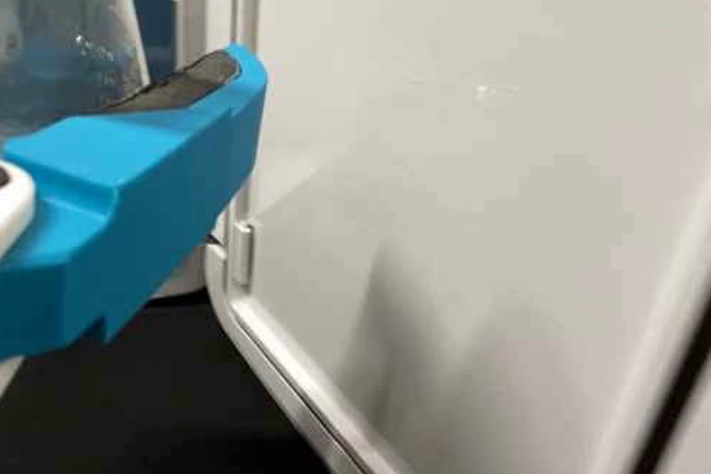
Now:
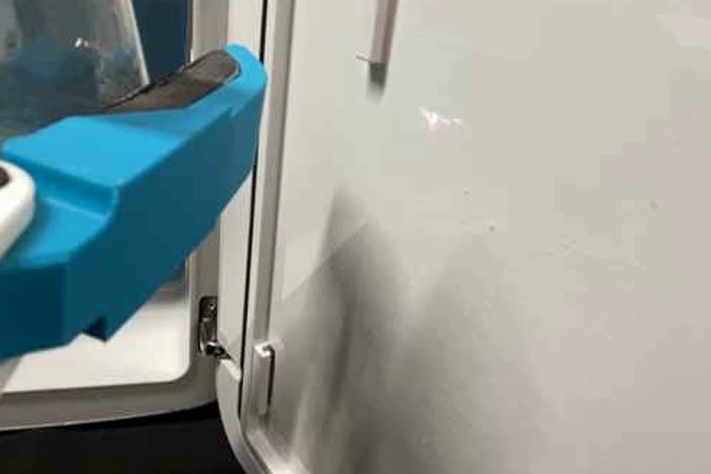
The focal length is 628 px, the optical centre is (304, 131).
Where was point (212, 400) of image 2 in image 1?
[202, 286]
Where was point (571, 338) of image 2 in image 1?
[470, 157]
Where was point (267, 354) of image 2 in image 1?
[246, 230]
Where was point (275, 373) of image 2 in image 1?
[255, 247]
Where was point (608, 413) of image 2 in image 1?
[496, 210]
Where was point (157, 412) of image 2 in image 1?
[154, 296]
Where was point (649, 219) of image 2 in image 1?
[519, 49]
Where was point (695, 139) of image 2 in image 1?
out of view
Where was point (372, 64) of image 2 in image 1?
out of view
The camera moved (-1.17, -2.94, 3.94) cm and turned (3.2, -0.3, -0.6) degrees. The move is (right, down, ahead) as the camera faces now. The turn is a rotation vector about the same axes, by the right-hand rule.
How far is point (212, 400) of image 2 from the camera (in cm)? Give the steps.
Match in image 1: (202, 286)
Lens distortion: small
Without the rotation = (202, 286) rotated by (-3.2, 0.3, 0.6) degrees = (202, 323)
Disparity in y = 323 - 400 = -77 px
Pixels from centre = 323 - 131 = 192 px
Depth = (focal length * move down - pixels from centre * move ahead) / disparity = (628 * (-2.94) - 192 * 3.94) / (-77) = (-1846.32 - 756.48) / (-77) = -2602.8 / (-77) = 33.8 cm
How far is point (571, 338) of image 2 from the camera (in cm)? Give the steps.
Match in image 1: (470, 157)
Lens distortion: small
Without the rotation = (470, 157) rotated by (-3.2, 0.3, 0.6) degrees = (474, 194)
Disparity in y = 194 - 338 = -144 px
Pixels from centre = 194 - 131 = 63 px
Depth = (focal length * move down - pixels from centre * move ahead) / disparity = (628 * (-2.94) - 63 * 3.94) / (-144) = (-1846.32 - 248.22) / (-144) = -2094.54 / (-144) = 14.5 cm
